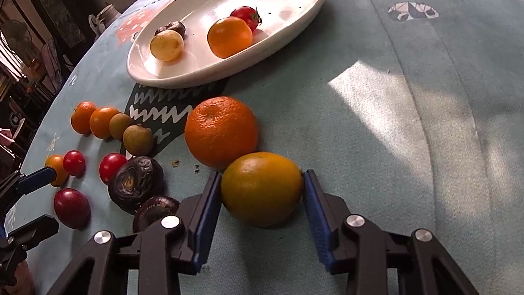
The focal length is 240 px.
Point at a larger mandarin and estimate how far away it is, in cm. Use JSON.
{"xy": [221, 131], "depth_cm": 12.9}
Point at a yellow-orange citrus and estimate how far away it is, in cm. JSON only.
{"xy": [262, 188], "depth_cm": 10.1}
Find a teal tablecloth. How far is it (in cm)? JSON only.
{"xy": [419, 135], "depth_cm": 11.1}
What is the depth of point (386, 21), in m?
0.174
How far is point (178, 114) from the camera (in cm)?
20.4
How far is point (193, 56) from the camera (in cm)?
24.2
